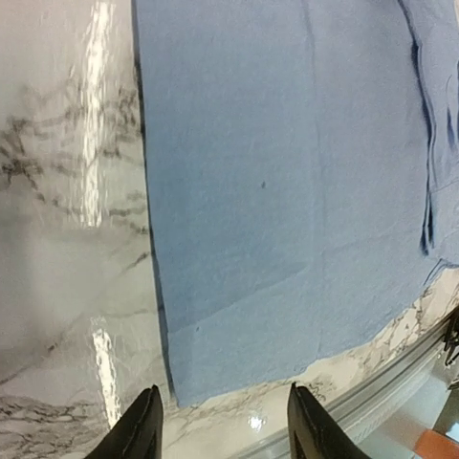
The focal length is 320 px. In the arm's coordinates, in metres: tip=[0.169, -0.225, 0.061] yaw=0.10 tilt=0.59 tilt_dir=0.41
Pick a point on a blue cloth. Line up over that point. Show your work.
Blue cloth: at (308, 181)
Where the gripper would land: (159, 331)
Error right in the image ≈ 0.083 m
Error up in the image ≈ 0.061 m
Image right, in the arm's axes = (cos(yaw), sin(yaw)) = (cos(0.10), sin(0.10)) = (0.995, 0.100)
Image up, in the arm's axes = (-sin(yaw), cos(yaw)) = (-0.100, 0.995)
Move = error right × image right + error up × image up = 0.083 × (0.995, 0.100) + 0.061 × (-0.100, 0.995) = (0.076, 0.069) m
New position = tip + move = (0.169, -0.225) + (0.076, 0.069) = (0.245, -0.156) m
Length of the move = √(0.076² + 0.069²) = 0.103 m
Lined up already (within 0.02 m)? 0.103 ≥ 0.02, so no
